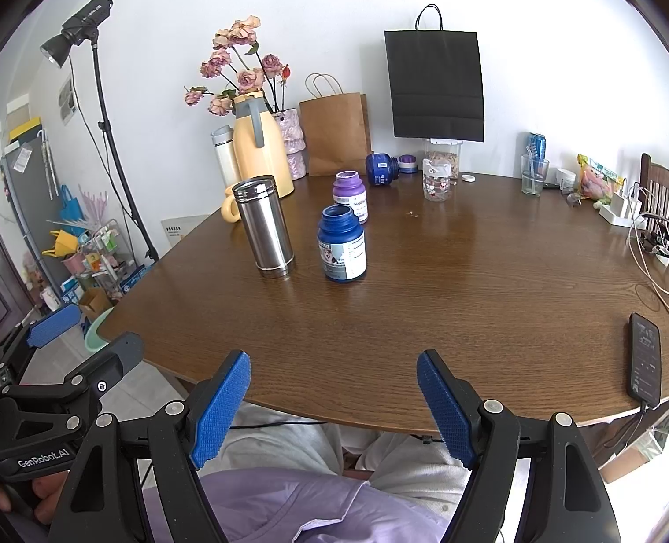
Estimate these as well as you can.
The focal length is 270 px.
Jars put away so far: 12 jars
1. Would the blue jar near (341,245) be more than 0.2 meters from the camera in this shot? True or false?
True.
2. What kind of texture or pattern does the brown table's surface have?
wood grain
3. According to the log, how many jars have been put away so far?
12 jars
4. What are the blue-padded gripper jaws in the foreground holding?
nothing
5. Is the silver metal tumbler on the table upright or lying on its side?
upright
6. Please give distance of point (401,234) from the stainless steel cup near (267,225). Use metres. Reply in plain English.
The distance from point (401,234) to the stainless steel cup near (267,225) is 0.240 meters.
